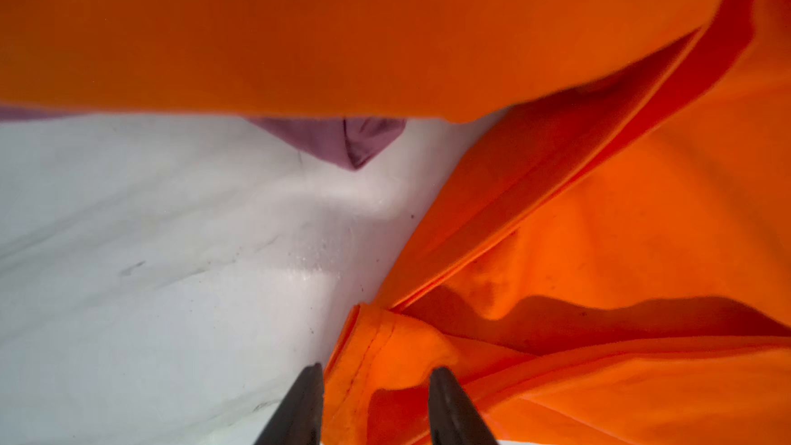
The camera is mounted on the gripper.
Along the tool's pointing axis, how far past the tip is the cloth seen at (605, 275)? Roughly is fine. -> 6 centimeters
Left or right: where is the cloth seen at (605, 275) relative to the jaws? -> right
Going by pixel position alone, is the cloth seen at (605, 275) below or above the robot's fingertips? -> above
